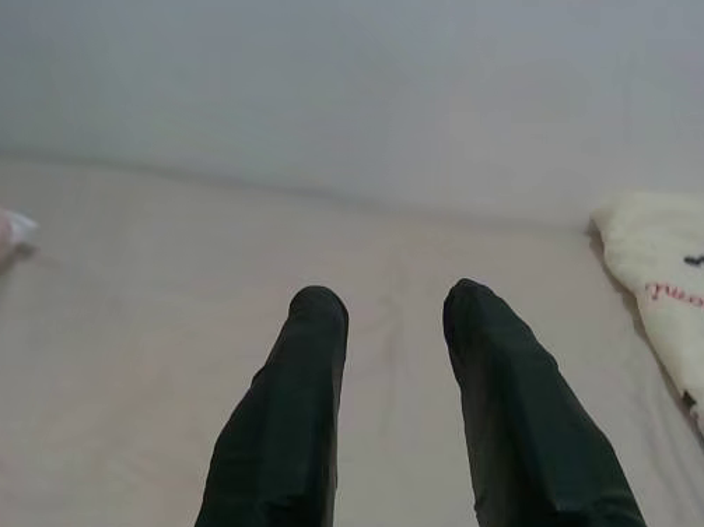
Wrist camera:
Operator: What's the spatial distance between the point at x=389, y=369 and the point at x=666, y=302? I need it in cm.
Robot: ~36.3 cm.
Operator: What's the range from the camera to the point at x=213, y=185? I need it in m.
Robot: ~0.940 m.
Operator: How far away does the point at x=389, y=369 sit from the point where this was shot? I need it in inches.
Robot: ~25.3 in.
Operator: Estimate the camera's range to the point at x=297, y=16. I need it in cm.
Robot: ~81.9 cm.
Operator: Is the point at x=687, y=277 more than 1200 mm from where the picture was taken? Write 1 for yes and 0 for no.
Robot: 0
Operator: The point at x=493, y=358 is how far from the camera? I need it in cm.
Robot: ~8.0 cm.
